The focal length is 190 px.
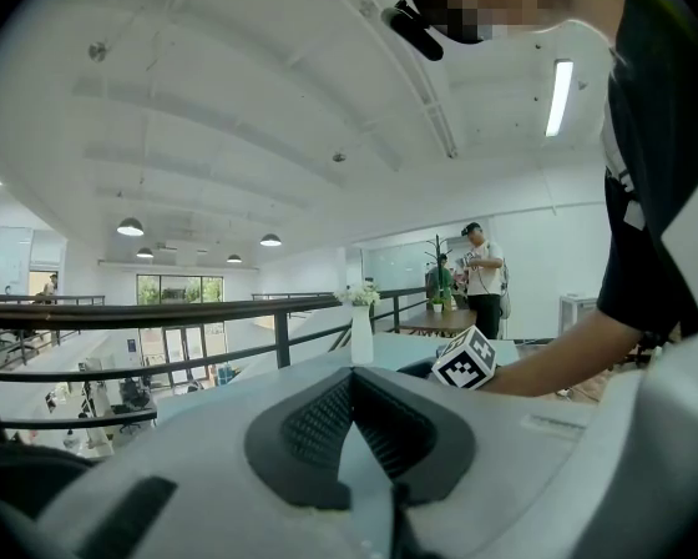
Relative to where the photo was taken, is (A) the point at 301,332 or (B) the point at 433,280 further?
(B) the point at 433,280

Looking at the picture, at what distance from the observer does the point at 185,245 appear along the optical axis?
199.53 inches

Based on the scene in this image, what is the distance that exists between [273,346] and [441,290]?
7.835ft

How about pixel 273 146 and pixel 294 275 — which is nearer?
pixel 273 146

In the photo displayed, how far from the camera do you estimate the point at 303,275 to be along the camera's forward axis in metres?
5.812

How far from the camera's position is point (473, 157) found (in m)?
2.886

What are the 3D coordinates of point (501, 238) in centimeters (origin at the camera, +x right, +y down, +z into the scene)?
(275.4, -73.0, 280.8)

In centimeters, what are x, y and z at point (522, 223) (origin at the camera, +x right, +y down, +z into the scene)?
(306.3, -97.7, 253.7)

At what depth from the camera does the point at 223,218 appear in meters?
5.394

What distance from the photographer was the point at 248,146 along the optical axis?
116.61 inches

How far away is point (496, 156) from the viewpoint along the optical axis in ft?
8.575

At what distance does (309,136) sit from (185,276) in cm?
592.7

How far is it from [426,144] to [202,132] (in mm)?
4198

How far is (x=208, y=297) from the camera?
570.6 centimetres

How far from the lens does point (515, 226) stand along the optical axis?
262.8cm

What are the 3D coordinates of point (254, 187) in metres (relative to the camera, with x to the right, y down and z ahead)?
(-2.440, -2.374, 4.305)

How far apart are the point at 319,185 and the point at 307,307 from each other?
4518 millimetres

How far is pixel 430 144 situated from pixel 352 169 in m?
1.853

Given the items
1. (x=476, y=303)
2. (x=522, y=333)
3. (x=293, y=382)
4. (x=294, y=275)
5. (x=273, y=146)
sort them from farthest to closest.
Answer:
(x=294, y=275) > (x=273, y=146) > (x=522, y=333) > (x=476, y=303) > (x=293, y=382)

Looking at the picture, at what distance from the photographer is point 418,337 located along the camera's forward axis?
1102 mm

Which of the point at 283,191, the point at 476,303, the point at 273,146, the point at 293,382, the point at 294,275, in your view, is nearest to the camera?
the point at 293,382

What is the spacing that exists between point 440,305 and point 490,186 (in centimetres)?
255.6
